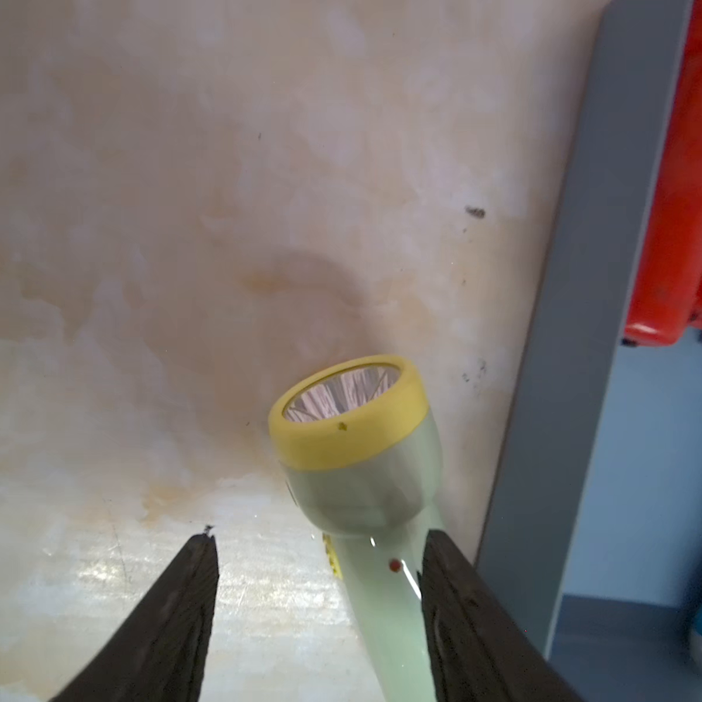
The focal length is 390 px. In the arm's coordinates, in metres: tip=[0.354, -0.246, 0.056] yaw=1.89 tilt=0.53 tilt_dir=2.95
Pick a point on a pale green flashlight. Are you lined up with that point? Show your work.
Pale green flashlight: at (359, 481)
Where the gripper would land: (281, 498)
Offset right in the picture: about 0.010 m
Offset up in the picture: about 0.019 m
Picture right, in the arm's axes = (cos(yaw), sin(yaw)) = (cos(1.89), sin(1.89)) = (-0.314, 0.949)
Picture up, in the arm's axes = (-sin(yaw), cos(yaw)) = (-0.949, -0.314)
Move = offset right * picture right + offset up * picture up = 0.010 * (-0.314, 0.949) + 0.019 * (-0.949, -0.314) = (-0.021, 0.004) m
Goal = tip + move = (0.354, -0.246) + (-0.021, 0.004) = (0.333, -0.242) m
Length of the move = sqrt((-0.021)^2 + 0.004^2) = 0.021 m
Lined up (within 0.02 m)? 0.021 >= 0.02, so no
